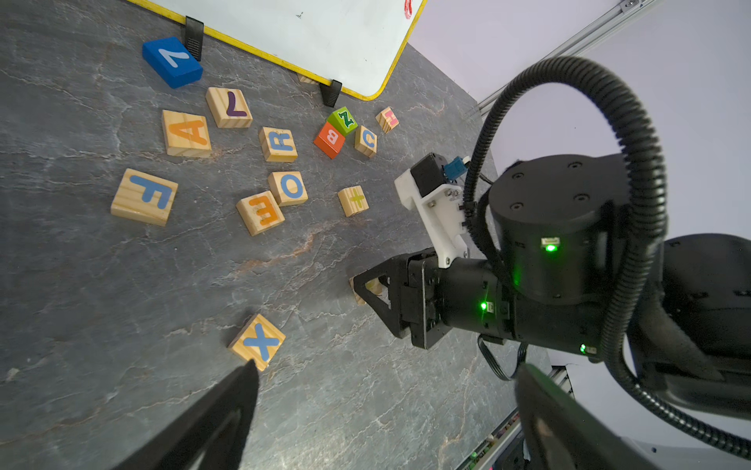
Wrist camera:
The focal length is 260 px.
Prompt: Fingertips to the whiteboard near (325, 36), what's the distance? Reply in plain English.
Response: About 13.3 inches from the whiteboard near (325, 36).

